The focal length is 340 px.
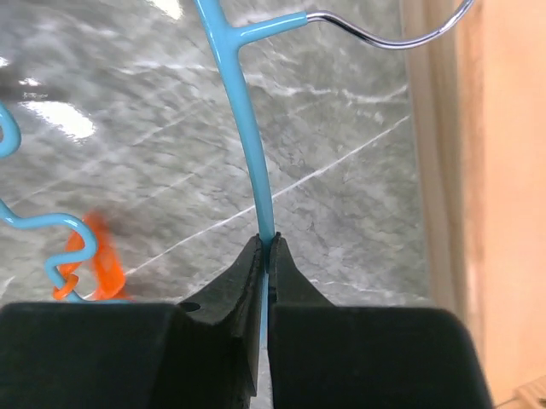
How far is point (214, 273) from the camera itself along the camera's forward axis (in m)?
0.250

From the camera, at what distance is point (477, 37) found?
173 millimetres

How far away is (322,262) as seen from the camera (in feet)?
0.878

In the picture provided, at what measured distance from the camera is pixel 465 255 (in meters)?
0.230

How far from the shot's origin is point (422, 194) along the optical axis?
0.261 meters

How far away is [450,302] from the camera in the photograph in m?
0.272

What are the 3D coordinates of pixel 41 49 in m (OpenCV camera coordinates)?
(-0.127, -0.082, 0.177)

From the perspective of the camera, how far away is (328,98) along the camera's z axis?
22.0 cm

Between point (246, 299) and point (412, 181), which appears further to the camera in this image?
point (412, 181)

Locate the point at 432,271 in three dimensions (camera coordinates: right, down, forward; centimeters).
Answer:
(13.2, 5.9, 28.6)

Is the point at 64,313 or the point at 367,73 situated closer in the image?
the point at 64,313

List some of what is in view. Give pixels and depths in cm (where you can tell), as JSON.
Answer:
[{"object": "hanger", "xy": [241, 102]}, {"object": "hook", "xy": [386, 43], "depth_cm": 21.5}]

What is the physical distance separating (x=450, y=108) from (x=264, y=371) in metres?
0.191

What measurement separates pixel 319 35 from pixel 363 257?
0.556 ft

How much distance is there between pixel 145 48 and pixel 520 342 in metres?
0.445

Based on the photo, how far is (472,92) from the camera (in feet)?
0.604

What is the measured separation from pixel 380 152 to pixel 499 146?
3.91 inches
